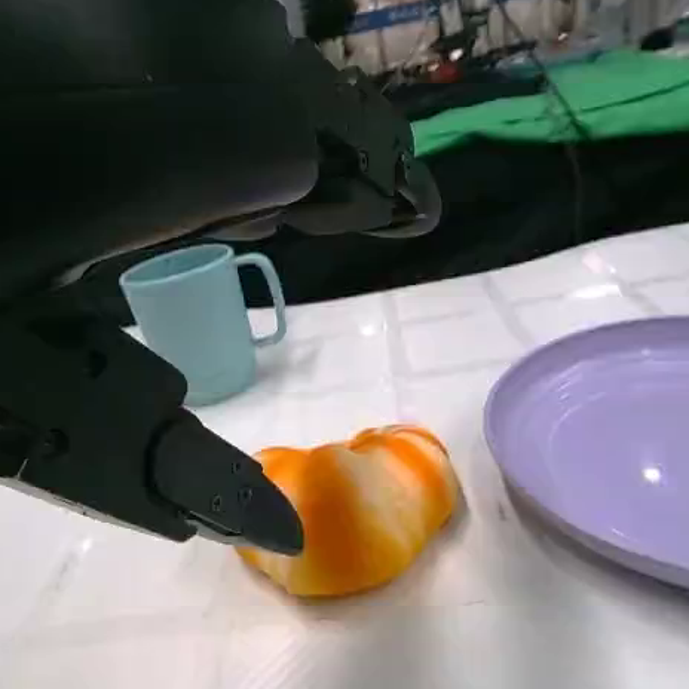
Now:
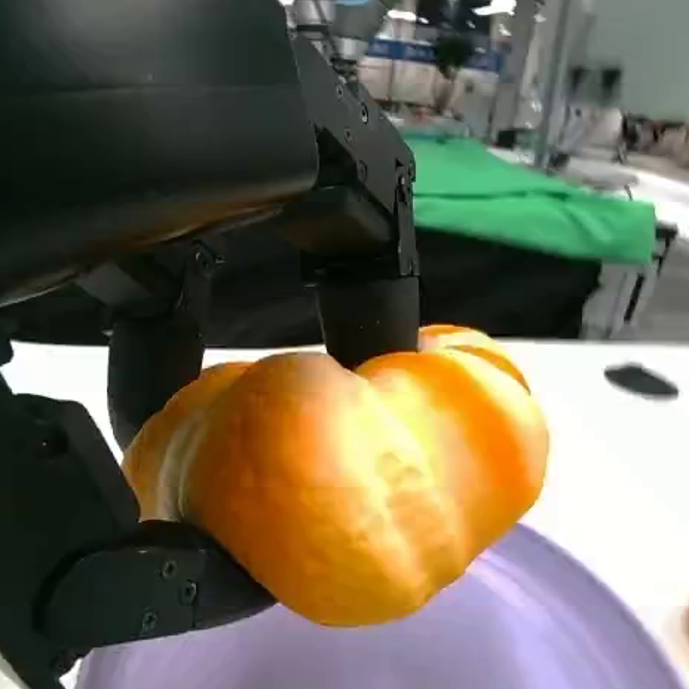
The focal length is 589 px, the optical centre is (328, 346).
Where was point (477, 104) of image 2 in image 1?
[607, 18]
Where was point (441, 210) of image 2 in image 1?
[623, 115]
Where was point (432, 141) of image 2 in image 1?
[583, 62]
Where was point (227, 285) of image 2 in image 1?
[435, 235]
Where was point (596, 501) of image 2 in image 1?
out of view
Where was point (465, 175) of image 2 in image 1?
[635, 80]
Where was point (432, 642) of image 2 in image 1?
out of view
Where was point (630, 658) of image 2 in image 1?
out of view
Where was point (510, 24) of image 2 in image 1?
out of view
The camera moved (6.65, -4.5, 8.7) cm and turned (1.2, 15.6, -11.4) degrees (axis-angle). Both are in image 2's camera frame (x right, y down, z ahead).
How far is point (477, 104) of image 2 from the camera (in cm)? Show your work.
Match in image 1: (607, 18)
Lens distortion: too large to triangulate
Estimated depth ~ 507.4 cm
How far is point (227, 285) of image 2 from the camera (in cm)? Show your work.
Match in image 1: (435, 235)
Lens distortion: small
With the camera's turn undone = (435, 235) rotated by (-1.2, -15.6, 11.4) degrees = (292, 256)
Shift in x = 292 - 227 = 65 px
Pixels from centre = 292 - 328 = -36 px
Depth = (focal length * move right - pixels from centre * move ahead) / shift = (589 * 6.65 - (-36) * 8.7) / 65 = (3916.85 - (-313.2)) / 65 = 4230.05 / 65 = 65.1 cm
